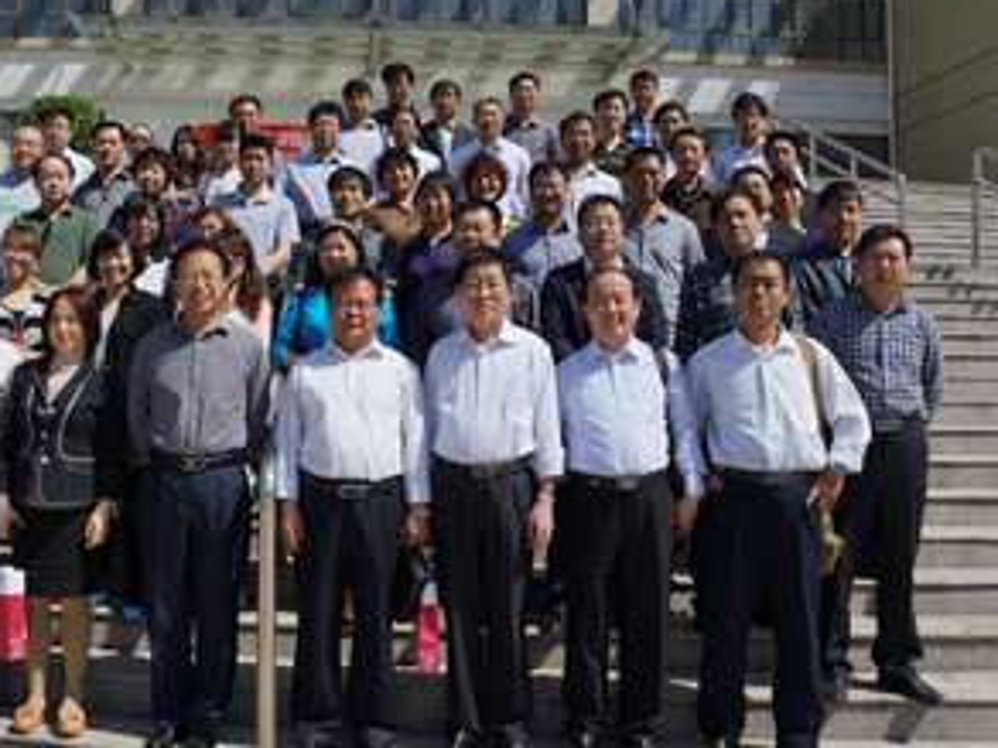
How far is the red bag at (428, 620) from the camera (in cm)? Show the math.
Endpoints: (429, 579), (429, 673)
Real span ≈ 33.1 cm
Span in the image = 673 - 579 = 94 px
Focal length ≈ 1080 px
Depth = focal length × real span / span in the image = 1080 × 33.1 / 94 = 380.3 cm
